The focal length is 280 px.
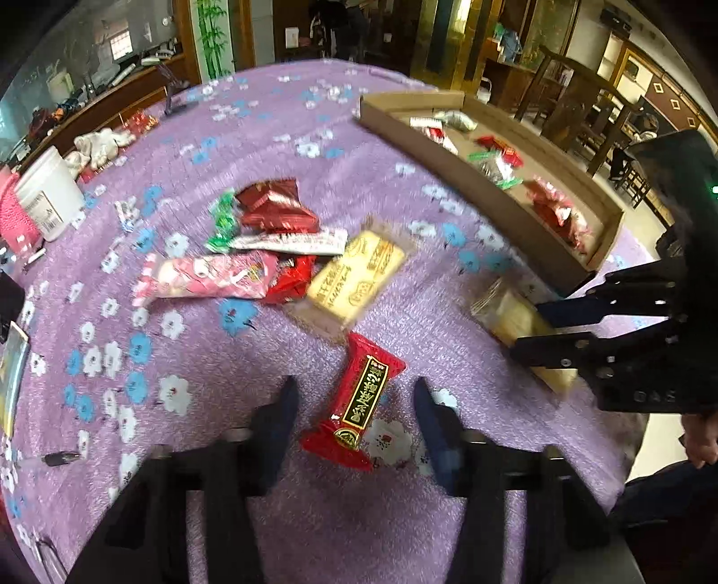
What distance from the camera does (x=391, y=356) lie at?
14.5 centimetres

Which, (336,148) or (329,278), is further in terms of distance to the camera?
(336,148)

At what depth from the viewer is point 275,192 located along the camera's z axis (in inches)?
6.69

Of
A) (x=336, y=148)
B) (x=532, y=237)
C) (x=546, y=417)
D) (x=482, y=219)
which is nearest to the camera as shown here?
(x=546, y=417)

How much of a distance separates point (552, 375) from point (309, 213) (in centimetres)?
19.1

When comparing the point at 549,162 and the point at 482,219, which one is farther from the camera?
the point at 549,162

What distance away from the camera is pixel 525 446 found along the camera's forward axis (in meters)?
0.125

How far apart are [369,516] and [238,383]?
0.322ft

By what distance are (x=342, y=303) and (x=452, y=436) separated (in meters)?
0.097

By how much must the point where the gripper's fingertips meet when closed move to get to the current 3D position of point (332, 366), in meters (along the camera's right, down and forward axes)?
(-0.012, -0.004, 0.016)

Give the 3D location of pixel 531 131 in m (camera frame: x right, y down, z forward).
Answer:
(0.249, -0.252, 0.269)

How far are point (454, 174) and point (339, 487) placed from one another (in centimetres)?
25.3

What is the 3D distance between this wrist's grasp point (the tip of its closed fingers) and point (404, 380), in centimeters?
3.1

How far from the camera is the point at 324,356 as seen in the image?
0.488 ft

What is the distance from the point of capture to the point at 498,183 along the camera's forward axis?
0.748 ft

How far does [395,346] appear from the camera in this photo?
0.506 ft

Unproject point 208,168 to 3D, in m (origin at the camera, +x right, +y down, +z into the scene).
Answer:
(-0.151, -0.146, 0.228)

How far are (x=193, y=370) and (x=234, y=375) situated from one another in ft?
0.091

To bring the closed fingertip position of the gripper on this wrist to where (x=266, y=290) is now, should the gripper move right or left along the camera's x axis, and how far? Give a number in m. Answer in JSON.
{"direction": "left", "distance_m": 0.050}

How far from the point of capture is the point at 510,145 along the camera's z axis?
0.299m

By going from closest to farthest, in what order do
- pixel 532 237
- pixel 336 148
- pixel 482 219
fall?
pixel 532 237 → pixel 482 219 → pixel 336 148

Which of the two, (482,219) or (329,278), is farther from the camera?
(482,219)

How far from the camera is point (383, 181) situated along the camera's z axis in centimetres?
22.6

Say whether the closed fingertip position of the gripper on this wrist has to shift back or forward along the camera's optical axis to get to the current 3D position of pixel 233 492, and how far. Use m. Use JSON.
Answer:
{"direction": "back", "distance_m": 0.079}

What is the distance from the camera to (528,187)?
24.2 centimetres

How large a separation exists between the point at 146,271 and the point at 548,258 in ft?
0.957

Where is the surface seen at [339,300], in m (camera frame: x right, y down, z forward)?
(-0.009, -0.005, 0.154)
